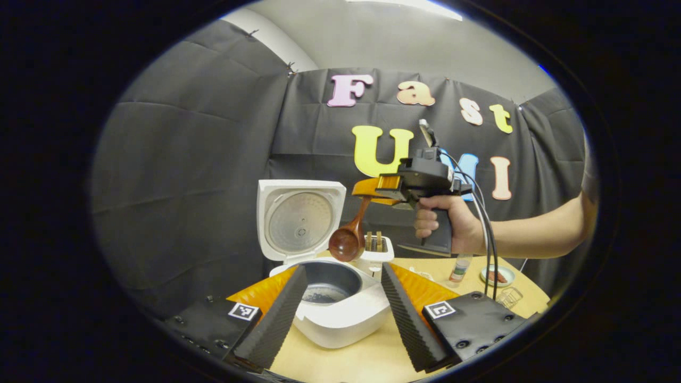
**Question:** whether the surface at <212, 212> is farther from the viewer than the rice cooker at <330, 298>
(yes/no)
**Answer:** yes

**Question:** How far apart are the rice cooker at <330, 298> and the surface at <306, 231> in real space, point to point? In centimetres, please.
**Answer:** 26.5 cm

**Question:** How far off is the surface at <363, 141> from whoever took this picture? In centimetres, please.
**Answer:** 93.9 cm

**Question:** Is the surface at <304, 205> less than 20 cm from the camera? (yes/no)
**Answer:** no

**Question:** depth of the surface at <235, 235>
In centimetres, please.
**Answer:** 78.8 cm

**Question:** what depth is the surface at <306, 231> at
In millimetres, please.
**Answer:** 490 mm

